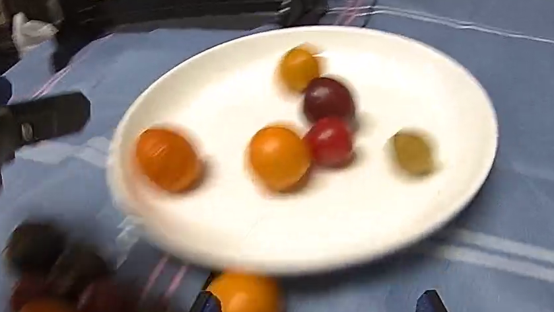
Asked which side of the red tomato at (330, 141) the large orange mandarin at (165, 155) is on, which answer would be a lie, right or left?
1. right
2. left
Answer: 1
Which side edge of the image does the large orange mandarin at (165, 155) fail to be nearer to than the red tomato at (330, 141), left or right?
1. left
2. right
Answer: 2
